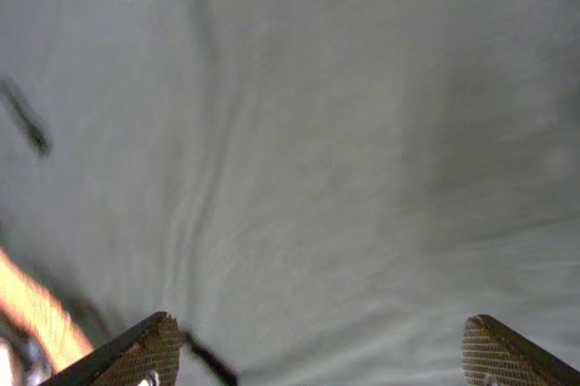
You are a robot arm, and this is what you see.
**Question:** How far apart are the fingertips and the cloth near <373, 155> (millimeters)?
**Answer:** 136mm.

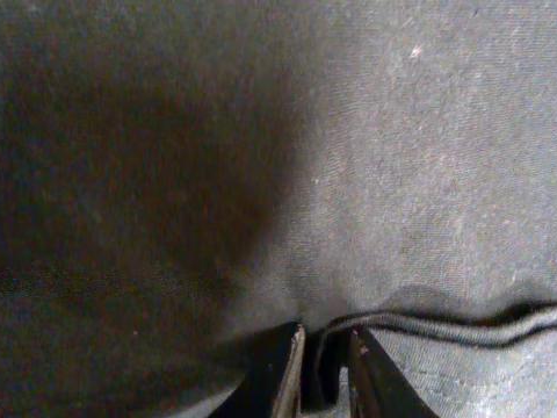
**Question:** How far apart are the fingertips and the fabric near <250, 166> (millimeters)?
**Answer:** 48mm.

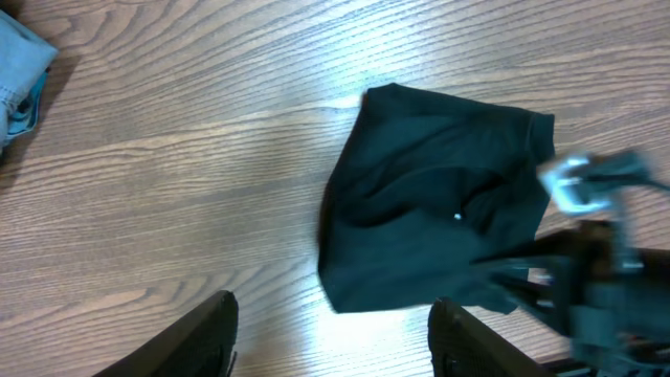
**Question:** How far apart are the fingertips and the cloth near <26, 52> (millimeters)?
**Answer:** 341mm.

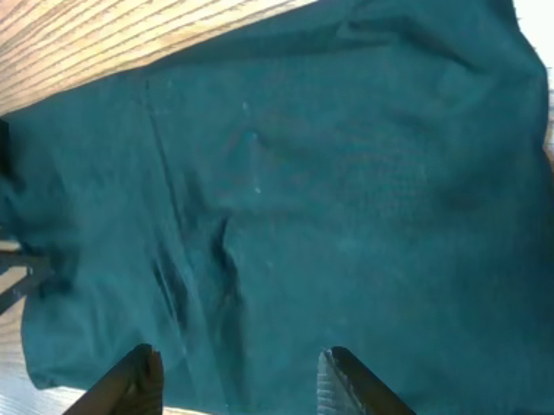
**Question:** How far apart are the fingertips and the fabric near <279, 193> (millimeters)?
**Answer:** 165mm.

